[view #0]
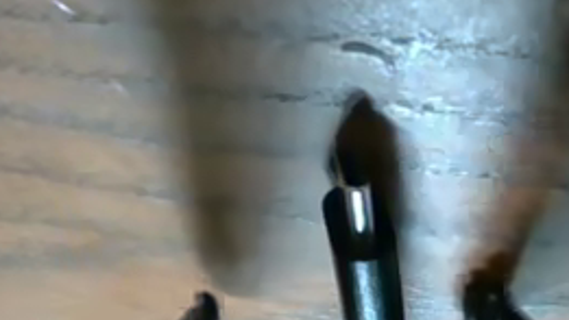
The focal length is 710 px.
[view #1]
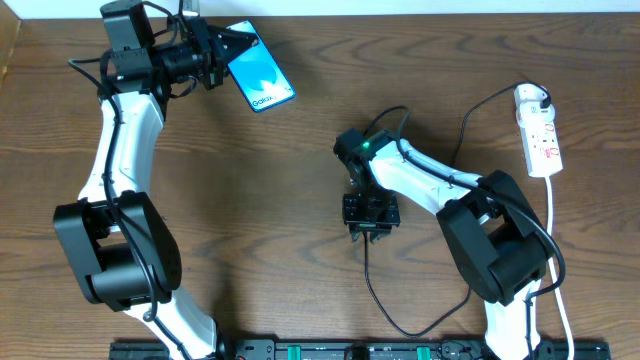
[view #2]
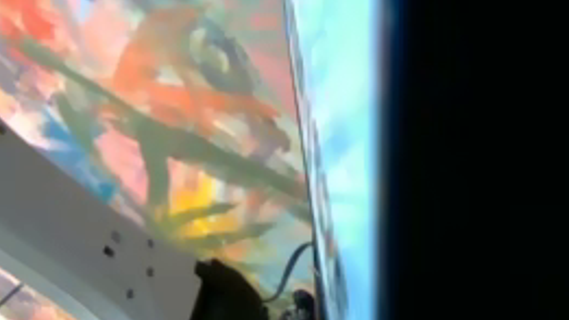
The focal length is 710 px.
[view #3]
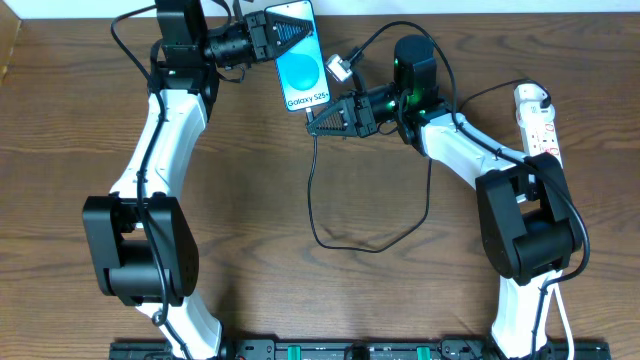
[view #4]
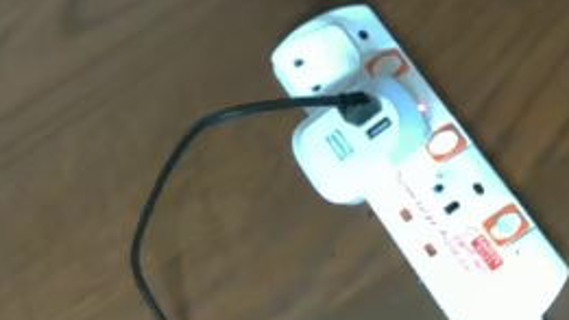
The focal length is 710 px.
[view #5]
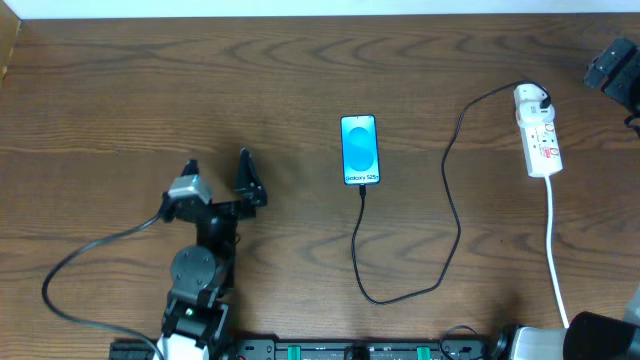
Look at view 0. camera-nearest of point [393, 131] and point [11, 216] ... point [393, 131]
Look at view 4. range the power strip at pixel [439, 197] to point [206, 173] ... 150 millimeters
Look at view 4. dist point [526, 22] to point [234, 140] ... 192 millimeters
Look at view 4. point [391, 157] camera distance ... 362 millimeters
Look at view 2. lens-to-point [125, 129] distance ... 1266 millimeters
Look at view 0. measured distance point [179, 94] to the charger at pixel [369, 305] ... 34 millimeters
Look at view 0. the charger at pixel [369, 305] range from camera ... 83 millimeters
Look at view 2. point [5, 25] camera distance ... 1134 millimeters
